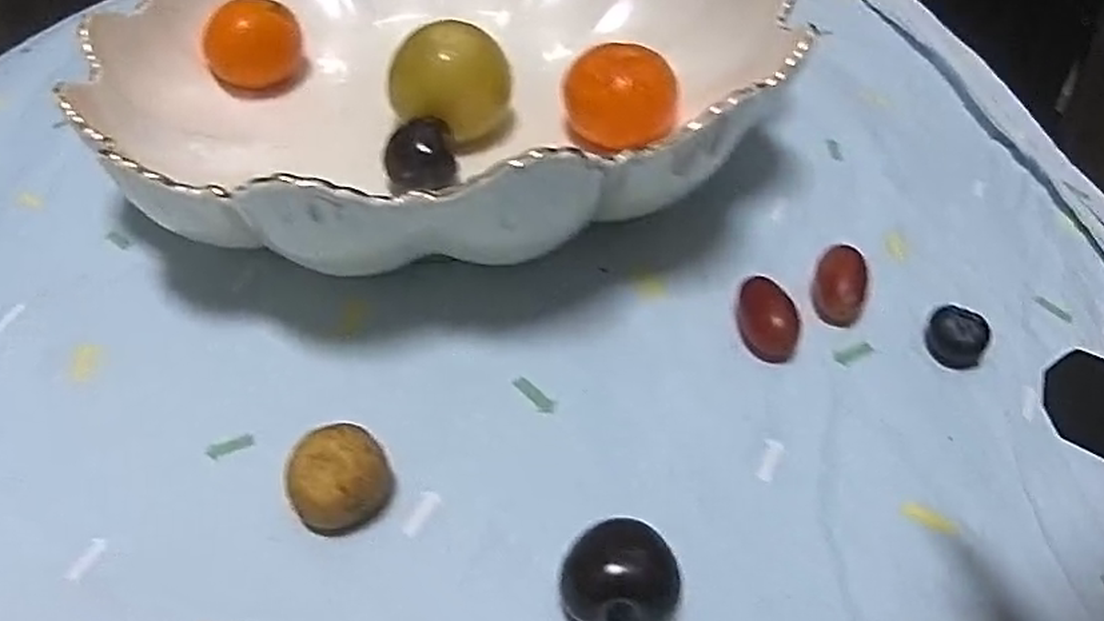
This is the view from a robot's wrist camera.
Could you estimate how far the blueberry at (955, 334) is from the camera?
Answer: 24.4 cm
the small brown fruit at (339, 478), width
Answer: 2.7 cm
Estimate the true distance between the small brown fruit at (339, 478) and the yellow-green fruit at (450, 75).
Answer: 16.0 cm
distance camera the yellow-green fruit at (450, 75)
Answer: 27.6 cm
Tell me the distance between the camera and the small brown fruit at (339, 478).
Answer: 19.8 cm
